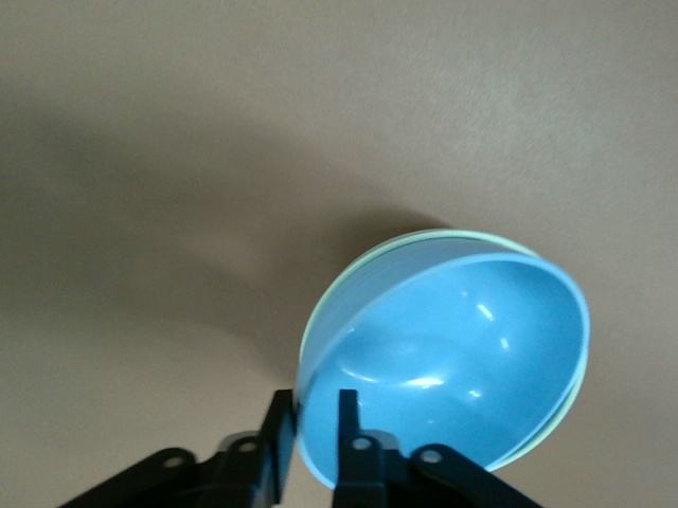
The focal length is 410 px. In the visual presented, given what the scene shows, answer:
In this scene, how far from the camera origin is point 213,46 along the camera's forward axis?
20.2cm

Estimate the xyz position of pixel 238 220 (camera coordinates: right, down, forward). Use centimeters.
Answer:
(-5.8, -2.1, 22.8)

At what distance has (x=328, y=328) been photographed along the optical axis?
0.15 metres

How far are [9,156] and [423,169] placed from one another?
0.22 meters

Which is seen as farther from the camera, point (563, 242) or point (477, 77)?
point (563, 242)

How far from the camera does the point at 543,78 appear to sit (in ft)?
0.67

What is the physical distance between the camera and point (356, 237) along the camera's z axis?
23.0cm

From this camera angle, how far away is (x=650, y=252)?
228 mm

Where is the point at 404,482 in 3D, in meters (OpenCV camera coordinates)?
(0.016, 0.059, 0.108)

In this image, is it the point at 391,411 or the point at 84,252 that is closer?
the point at 391,411

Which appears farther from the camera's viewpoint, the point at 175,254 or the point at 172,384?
the point at 172,384

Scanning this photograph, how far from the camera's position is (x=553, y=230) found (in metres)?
0.23

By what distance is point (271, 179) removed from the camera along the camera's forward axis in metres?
0.22

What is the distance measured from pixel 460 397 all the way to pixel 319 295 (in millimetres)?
94

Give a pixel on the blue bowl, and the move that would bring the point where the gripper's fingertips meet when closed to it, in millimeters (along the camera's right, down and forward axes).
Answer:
(456, 355), offset (70, -12, 51)

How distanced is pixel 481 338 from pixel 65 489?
30.5 centimetres

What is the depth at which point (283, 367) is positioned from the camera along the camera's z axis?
0.839 feet

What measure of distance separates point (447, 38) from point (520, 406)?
0.592 ft

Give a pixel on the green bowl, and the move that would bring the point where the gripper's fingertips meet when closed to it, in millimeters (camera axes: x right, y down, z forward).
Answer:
[369, 256], offset (22, -63, 20)
